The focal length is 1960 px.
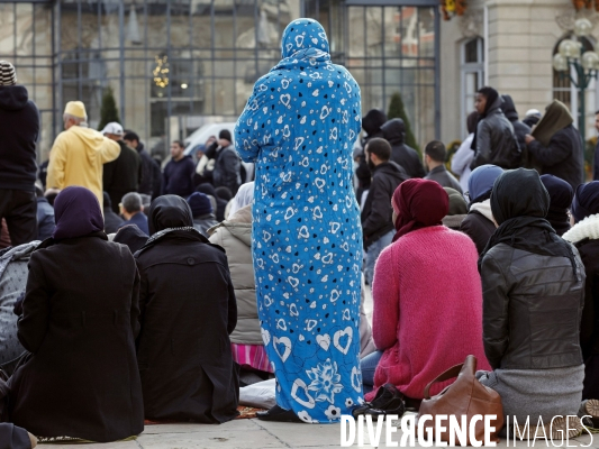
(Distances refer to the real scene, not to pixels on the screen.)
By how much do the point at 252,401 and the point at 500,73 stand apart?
3921 cm

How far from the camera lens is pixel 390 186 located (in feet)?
60.7

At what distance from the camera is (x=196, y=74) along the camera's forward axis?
5438 centimetres

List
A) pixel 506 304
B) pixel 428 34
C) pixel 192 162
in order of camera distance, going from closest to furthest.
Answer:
1. pixel 506 304
2. pixel 192 162
3. pixel 428 34

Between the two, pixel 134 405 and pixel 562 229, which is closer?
pixel 134 405

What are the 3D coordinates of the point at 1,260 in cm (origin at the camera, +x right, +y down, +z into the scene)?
(-178, 22, 1171)

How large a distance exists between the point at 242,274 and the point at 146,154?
14880mm

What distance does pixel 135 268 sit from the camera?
1020 cm

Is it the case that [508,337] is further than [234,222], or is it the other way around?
[234,222]

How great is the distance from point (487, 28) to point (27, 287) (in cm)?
4225

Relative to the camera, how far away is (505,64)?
1972 inches

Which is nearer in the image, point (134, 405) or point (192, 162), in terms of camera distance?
point (134, 405)

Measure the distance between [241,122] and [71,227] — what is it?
134 centimetres

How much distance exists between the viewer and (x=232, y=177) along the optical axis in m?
30.1

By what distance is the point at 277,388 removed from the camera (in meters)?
10.9

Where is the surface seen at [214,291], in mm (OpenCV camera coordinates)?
(-480, 375, 11018)

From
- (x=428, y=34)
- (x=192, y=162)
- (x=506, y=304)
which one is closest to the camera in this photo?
(x=506, y=304)

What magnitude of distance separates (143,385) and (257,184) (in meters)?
1.28

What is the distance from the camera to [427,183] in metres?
11.3

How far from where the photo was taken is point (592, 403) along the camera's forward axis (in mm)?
10240

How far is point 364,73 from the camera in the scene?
188 ft

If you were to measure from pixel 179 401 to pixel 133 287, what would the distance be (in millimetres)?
891

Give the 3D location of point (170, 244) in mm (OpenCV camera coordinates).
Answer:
(-737, 112, 11196)
